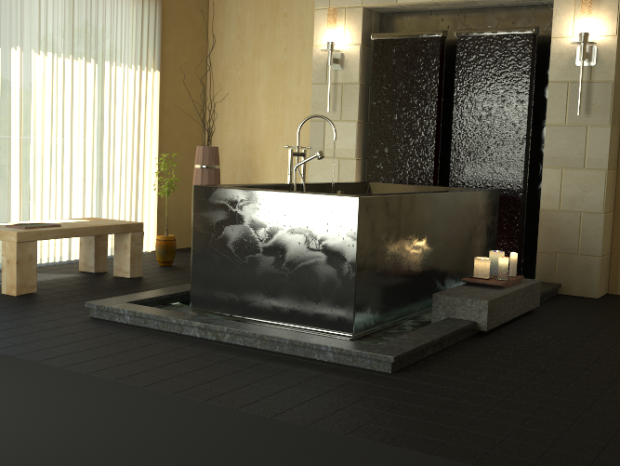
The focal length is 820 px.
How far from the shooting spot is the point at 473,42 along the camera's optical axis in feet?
20.5

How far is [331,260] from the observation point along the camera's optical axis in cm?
422

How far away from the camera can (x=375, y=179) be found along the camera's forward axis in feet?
22.1

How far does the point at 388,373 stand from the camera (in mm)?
3644

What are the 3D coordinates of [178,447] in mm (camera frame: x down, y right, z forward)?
(690, -421, 2659)

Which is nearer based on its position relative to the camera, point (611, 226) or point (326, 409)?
point (326, 409)

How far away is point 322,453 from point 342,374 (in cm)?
96

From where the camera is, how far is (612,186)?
593 cm

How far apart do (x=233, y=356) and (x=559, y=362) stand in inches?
61.6

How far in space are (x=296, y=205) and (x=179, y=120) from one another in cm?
371

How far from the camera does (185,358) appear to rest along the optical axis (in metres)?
3.78

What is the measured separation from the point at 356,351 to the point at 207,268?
4.14 ft

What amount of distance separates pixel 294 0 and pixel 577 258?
3.42 meters

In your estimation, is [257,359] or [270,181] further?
[270,181]

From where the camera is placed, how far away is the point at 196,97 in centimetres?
788

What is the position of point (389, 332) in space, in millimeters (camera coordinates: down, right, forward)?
(536, 426, 4427)

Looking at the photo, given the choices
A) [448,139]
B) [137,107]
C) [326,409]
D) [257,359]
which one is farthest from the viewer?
[137,107]

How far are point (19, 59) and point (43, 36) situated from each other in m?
0.28

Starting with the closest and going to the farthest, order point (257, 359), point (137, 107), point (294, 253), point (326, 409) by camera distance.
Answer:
1. point (326, 409)
2. point (257, 359)
3. point (294, 253)
4. point (137, 107)

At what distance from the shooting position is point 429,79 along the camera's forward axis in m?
6.44

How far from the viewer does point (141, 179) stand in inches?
288

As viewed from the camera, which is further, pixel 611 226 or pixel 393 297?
pixel 611 226

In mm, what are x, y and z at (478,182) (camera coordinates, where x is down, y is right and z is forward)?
(-384, 1289, 6284)
